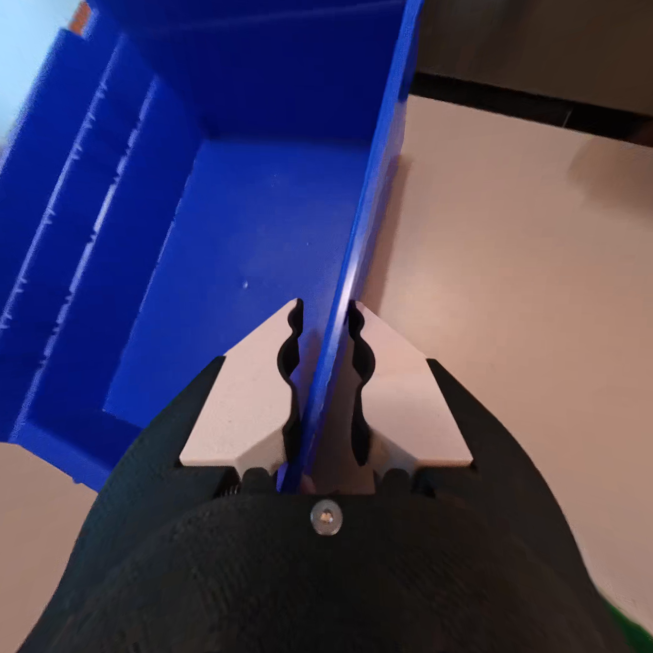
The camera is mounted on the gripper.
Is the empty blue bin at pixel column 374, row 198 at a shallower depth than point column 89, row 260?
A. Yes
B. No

A.

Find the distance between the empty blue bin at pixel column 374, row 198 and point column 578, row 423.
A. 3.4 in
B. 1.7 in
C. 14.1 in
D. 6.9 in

D.

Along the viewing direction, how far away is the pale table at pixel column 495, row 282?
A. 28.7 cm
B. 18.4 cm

B.

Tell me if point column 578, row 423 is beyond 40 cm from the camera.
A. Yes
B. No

B.

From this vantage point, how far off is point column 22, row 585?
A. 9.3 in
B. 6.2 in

A.

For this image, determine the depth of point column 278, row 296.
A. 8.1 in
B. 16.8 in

A.

